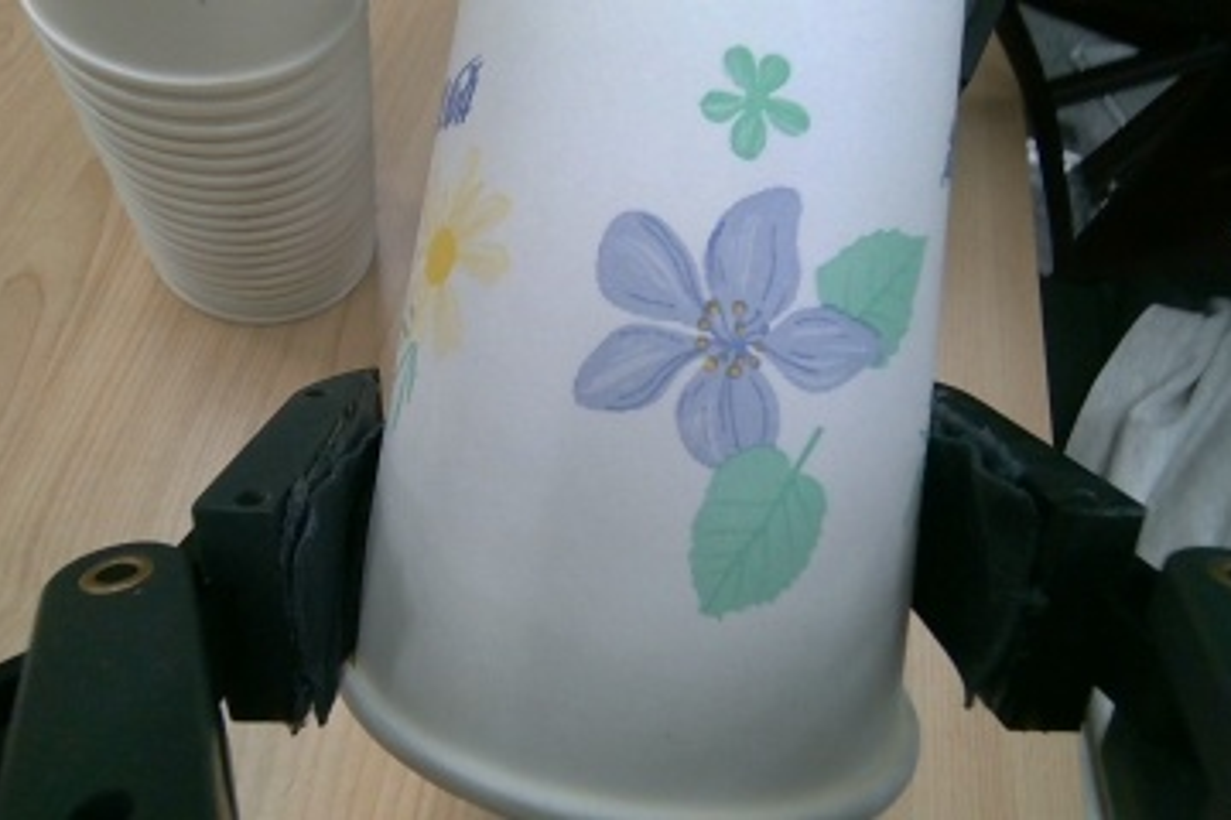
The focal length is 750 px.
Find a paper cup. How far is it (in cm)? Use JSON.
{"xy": [630, 657], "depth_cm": 6.9}
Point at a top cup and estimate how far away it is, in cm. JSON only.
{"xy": [176, 46], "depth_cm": 14.4}
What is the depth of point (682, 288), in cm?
6.7
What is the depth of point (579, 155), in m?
0.069
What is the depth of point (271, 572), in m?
0.070
